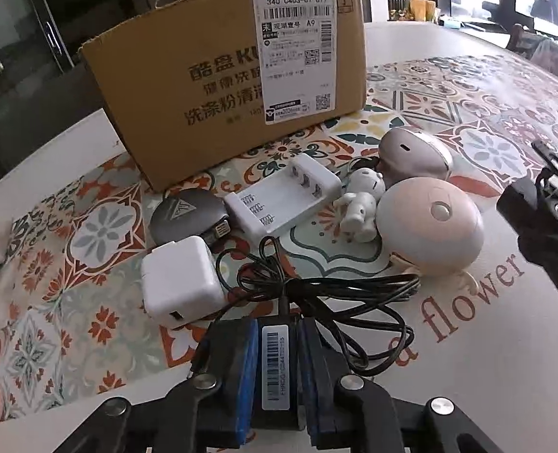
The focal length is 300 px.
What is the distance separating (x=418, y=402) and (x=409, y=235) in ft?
0.291

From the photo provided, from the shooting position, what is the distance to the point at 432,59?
1.352 ft

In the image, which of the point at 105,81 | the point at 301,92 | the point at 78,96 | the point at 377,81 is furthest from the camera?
the point at 78,96

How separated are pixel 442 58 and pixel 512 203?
454 millimetres

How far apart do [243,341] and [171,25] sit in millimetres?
210

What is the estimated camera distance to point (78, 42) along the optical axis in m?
2.227

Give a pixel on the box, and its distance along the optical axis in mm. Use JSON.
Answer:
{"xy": [233, 84], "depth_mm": 223}

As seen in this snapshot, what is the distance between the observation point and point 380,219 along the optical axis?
170mm

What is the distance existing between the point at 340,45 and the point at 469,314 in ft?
0.801

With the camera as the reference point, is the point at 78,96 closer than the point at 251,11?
No

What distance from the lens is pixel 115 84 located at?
0.178 m

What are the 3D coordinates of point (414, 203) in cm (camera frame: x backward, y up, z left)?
(-15.8, 1.5, -7.7)

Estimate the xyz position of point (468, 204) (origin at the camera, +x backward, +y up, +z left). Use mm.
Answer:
(-154, 16, -115)

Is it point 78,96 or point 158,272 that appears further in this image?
point 78,96

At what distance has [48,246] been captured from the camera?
0.831ft

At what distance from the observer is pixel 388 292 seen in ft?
0.445

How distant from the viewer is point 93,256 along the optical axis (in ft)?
0.746

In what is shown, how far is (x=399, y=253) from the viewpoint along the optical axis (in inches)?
6.21
